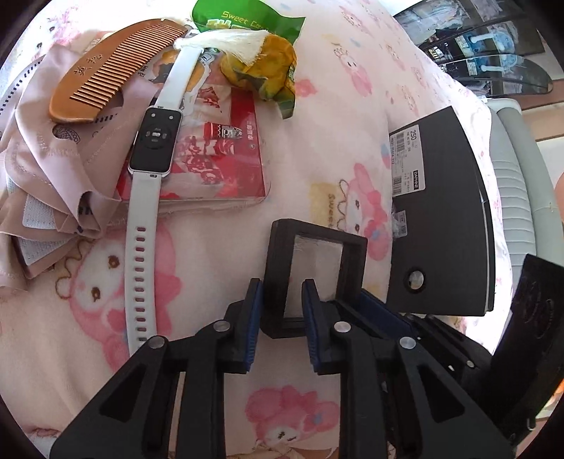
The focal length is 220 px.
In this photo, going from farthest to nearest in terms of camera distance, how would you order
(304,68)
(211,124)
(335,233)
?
(304,68) → (335,233) → (211,124)

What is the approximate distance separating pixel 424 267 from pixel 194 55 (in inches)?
10.29

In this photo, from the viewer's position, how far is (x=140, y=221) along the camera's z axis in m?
0.089

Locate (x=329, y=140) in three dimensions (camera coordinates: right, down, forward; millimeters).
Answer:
(41, -75, 167)

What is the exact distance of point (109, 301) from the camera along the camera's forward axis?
0.246 ft

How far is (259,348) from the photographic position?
115mm

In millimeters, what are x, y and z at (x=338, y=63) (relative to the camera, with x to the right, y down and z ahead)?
(66, -188, 185)

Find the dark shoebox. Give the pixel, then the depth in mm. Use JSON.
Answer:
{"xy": [444, 219], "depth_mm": 162}

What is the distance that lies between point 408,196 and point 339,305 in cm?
15.7

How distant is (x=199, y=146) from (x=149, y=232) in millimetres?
54

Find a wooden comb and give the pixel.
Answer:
(106,76)

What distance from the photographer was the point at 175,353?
0.065m

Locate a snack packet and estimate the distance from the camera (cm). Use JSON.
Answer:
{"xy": [261, 67], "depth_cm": 10.9}

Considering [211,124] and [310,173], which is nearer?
[211,124]

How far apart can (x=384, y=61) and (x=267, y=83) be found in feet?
1.127

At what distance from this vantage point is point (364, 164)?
0.188 meters

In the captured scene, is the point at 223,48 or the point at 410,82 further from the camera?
the point at 410,82

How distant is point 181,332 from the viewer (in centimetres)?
9.1

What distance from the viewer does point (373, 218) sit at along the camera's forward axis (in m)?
0.187

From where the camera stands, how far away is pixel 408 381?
46 millimetres

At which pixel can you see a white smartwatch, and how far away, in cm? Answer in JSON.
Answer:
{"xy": [150, 166], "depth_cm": 8.9}
